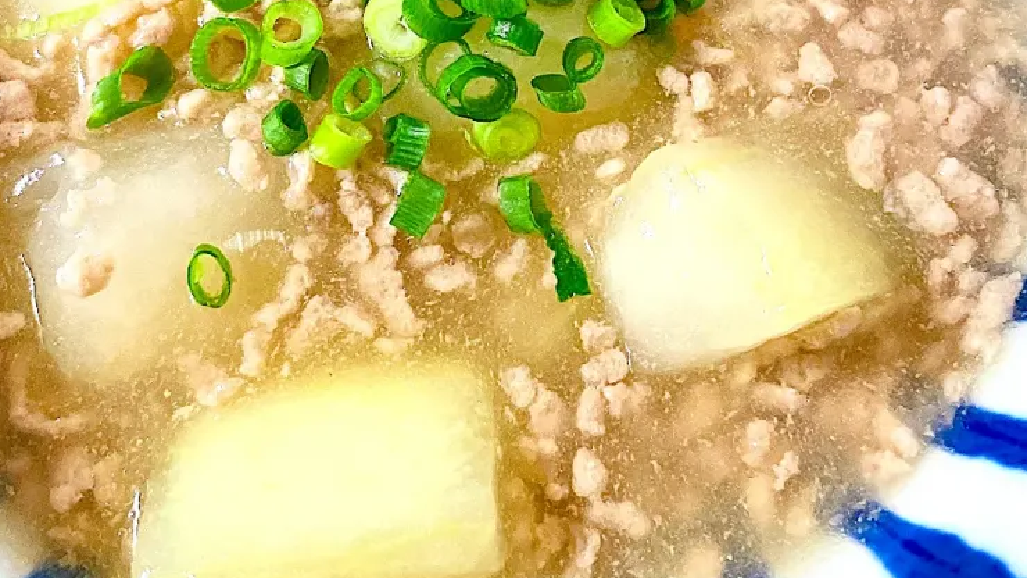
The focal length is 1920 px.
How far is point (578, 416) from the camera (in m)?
0.219
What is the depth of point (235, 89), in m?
0.230
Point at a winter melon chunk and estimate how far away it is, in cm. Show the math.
Pixel: (324, 493)
Opposite edges: (135, 546), (494, 448)
Apparent span = √((494 - 135)² + (546 - 448)²) = 372 px
True span ≈ 4.1 cm
Distance from the camera = focal length × true span / apparent span = 1920 × 4.1 / 372 = 21.2 cm
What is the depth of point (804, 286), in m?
0.218
